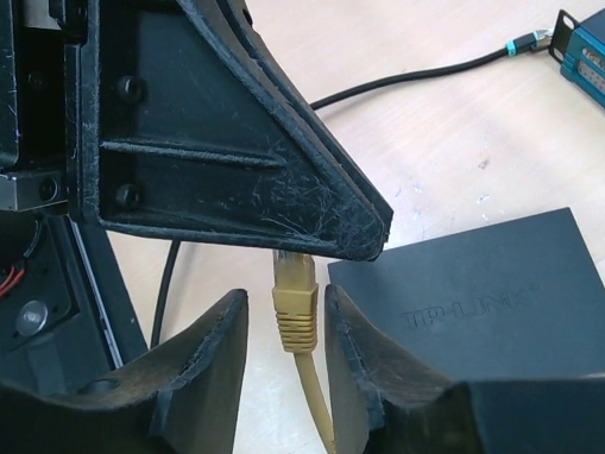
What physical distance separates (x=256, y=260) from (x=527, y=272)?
0.188 meters

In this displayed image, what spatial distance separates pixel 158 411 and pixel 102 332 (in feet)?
1.134

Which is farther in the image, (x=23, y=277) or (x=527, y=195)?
(x=23, y=277)

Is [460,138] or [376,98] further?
[376,98]

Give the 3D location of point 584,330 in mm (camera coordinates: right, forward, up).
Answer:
(157, 259, -58)

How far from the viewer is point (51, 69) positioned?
0.419 feet

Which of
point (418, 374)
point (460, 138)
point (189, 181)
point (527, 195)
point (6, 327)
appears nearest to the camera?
point (418, 374)

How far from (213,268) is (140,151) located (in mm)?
245

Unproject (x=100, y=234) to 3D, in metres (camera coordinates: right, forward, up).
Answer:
(-0.178, 0.413, -0.007)

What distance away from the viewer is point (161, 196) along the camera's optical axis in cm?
13.6

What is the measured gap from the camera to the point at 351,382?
0.077 m

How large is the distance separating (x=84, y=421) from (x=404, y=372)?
0.177 ft

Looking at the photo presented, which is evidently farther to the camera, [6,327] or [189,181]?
[6,327]

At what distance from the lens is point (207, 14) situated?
0.119 meters

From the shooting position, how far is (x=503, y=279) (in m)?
0.282

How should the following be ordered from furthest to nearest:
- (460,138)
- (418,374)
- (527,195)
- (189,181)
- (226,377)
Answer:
(460,138) → (527,195) → (189,181) → (226,377) → (418,374)

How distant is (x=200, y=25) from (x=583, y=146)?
0.998ft

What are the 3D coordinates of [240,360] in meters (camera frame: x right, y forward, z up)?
(-0.017, 0.130, -0.037)

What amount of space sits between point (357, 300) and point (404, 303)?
30 mm

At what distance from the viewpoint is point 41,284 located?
0.397m

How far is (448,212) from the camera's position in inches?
13.13

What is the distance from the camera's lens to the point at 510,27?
0.384 meters

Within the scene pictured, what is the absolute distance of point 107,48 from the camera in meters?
0.121
